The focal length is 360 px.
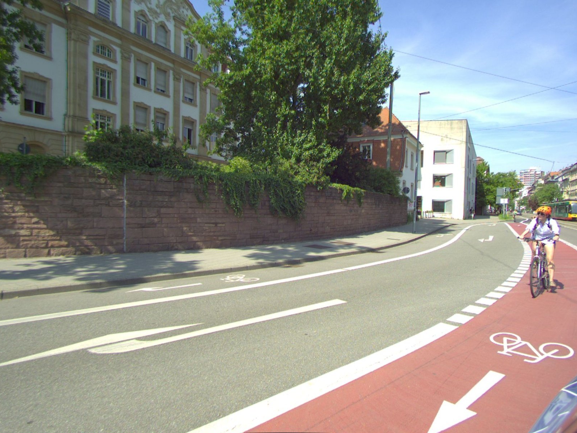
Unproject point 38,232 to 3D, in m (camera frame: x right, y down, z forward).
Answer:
(-6.44, 0.40, 9.18)

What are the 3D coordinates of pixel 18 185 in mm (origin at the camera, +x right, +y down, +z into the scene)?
(-6694, -735, 8836)

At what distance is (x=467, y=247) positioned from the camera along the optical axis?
15145mm

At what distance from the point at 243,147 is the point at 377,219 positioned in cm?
1051

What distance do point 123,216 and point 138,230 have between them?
22.5 inches

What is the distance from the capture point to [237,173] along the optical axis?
1254cm

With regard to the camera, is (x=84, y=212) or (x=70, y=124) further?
(x=70, y=124)

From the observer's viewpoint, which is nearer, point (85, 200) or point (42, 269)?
point (42, 269)

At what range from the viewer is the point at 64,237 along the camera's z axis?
31.1ft

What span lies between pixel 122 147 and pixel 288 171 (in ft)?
20.5

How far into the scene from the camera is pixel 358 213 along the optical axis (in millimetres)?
19990

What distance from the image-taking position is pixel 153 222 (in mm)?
10773

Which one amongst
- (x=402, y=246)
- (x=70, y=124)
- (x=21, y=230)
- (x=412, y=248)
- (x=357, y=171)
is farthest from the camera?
(x=70, y=124)

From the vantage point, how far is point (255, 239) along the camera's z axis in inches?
522

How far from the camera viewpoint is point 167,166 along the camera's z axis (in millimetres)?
11159

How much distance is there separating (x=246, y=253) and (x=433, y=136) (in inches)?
1898

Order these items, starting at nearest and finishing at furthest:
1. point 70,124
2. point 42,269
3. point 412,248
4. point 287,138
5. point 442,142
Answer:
point 42,269 < point 412,248 < point 287,138 < point 70,124 < point 442,142

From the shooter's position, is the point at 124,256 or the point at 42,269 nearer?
the point at 42,269

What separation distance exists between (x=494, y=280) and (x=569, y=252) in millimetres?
8500

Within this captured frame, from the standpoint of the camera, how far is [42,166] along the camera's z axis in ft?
30.0

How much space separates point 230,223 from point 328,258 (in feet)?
11.8

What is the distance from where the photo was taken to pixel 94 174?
971 cm

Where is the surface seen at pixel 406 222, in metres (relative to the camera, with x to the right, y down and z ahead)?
(10.25, 0.49, 31.05)
